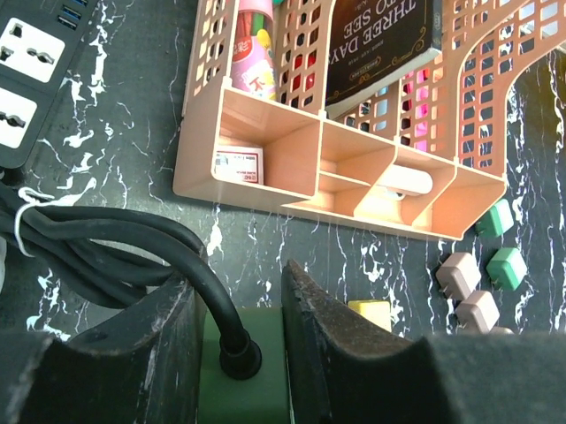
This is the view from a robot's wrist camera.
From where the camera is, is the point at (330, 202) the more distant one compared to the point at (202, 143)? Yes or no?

yes

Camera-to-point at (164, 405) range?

about 0.066 m

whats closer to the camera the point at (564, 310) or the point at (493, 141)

the point at (493, 141)

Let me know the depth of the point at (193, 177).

about 0.271 m

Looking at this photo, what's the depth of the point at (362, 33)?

about 0.346 m

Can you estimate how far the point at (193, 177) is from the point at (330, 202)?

about 0.162 m

